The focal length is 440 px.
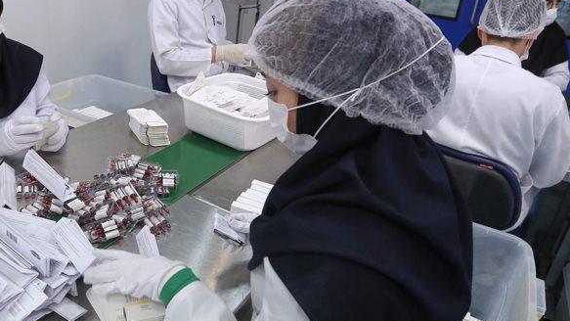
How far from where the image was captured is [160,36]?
2.78 meters

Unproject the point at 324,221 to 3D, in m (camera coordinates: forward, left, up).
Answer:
(0.90, -0.07, -0.12)

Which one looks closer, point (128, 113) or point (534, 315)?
point (534, 315)

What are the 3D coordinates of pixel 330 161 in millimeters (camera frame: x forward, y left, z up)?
(960, -90, 0)

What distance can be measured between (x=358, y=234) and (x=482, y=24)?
1855 millimetres

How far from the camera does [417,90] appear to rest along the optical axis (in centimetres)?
99

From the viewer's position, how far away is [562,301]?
9.18ft

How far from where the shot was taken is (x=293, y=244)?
884 mm

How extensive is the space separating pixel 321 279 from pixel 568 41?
464cm

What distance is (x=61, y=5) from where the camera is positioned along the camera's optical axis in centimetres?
303

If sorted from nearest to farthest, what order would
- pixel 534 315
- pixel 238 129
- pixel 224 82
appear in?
pixel 534 315, pixel 238 129, pixel 224 82

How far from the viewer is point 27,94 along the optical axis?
1.89 meters

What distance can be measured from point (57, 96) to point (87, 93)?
277mm

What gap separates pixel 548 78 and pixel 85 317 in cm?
352

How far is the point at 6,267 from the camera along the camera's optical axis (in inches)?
37.9

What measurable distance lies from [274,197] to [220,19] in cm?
250

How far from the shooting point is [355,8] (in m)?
0.92

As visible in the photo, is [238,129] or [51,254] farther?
[238,129]

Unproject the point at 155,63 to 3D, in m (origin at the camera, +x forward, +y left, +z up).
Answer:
(2.90, 0.89, 0.67)

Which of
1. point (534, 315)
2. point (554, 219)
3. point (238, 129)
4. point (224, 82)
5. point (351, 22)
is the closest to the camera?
point (351, 22)

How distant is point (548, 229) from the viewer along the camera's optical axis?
3.27 meters

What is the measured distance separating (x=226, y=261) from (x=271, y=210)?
351 mm

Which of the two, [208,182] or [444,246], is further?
[208,182]
